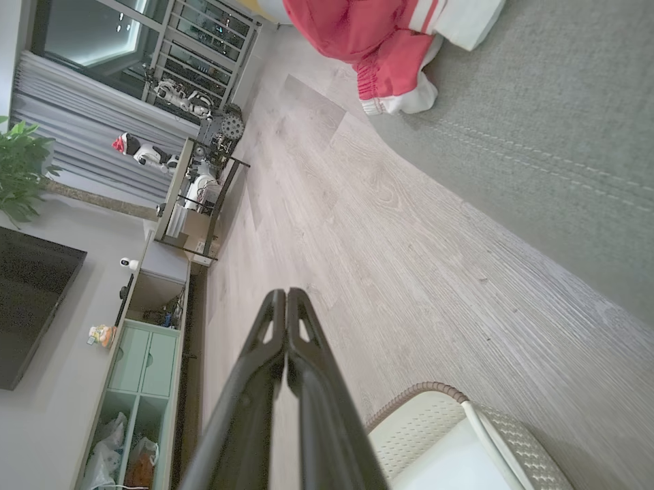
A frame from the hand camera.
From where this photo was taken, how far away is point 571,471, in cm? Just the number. 43.4
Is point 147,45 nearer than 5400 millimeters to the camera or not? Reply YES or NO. YES
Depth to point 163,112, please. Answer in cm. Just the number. 334.1
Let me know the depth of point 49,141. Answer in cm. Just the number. 287.8
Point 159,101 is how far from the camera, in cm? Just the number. 344.8
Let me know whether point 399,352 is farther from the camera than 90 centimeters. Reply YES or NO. NO
